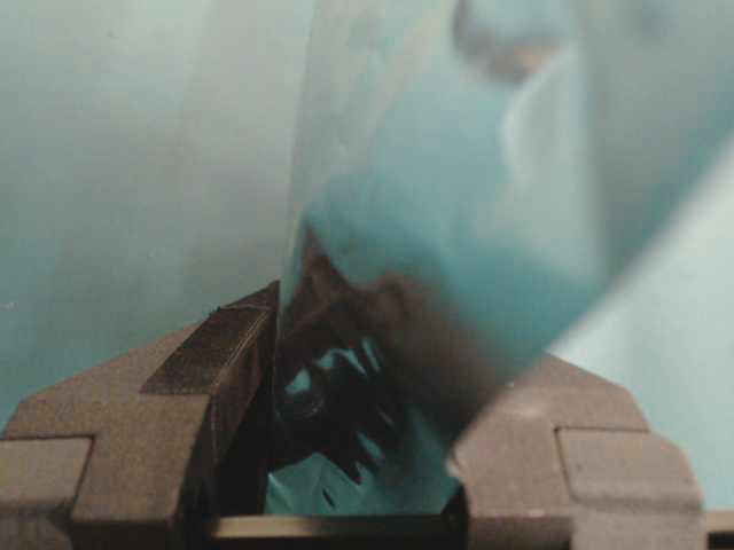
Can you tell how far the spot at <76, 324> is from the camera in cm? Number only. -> 19.4
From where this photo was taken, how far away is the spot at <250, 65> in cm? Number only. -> 22.5
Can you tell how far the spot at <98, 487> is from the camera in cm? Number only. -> 7.9
